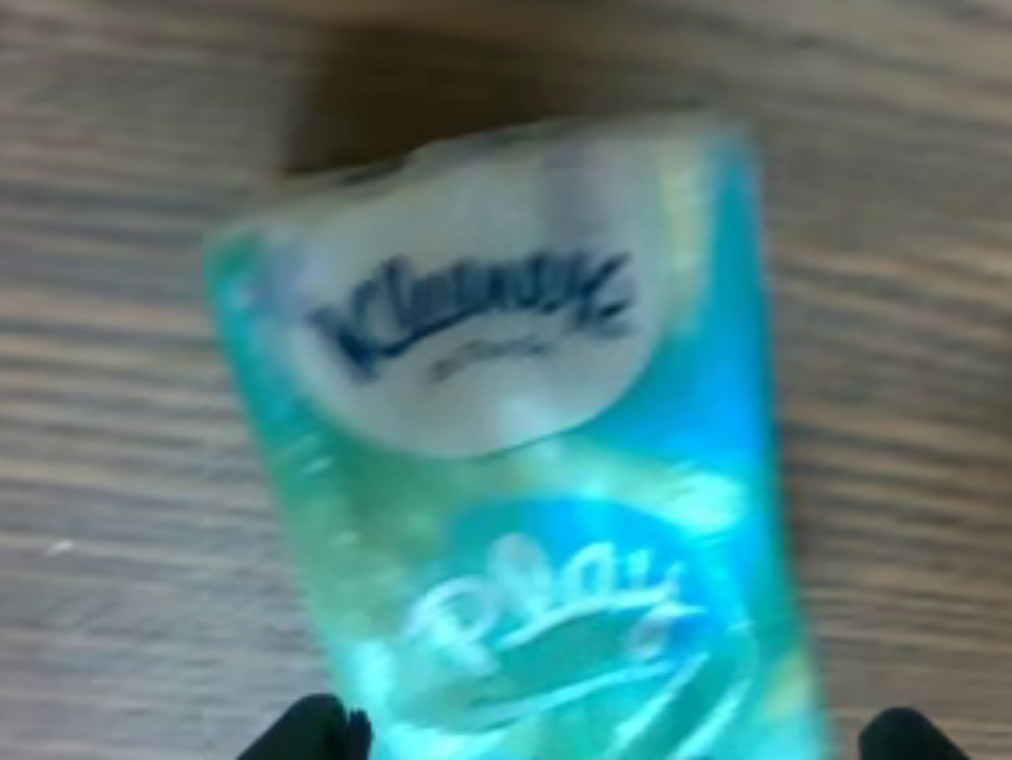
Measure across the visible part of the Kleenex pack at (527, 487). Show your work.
Real size ≈ 4.7 cm
Edges: (290, 537), (777, 436)
Apparent size = √((777 − 290)² + (537 − 436)²) = 497 px
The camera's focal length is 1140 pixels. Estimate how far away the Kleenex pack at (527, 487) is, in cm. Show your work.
Distance from the camera = focal length × real size ÷ apparent size = 1140 × 4.7 ÷ 497 = 10.8 cm
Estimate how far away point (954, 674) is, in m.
0.154
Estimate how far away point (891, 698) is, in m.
0.154
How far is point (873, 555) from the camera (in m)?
0.146
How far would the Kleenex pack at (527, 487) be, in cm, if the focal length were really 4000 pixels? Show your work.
Distance from the camera = focal length × real size ÷ apparent size = 4000 × 4.7 ÷ 497 = 37.8 cm
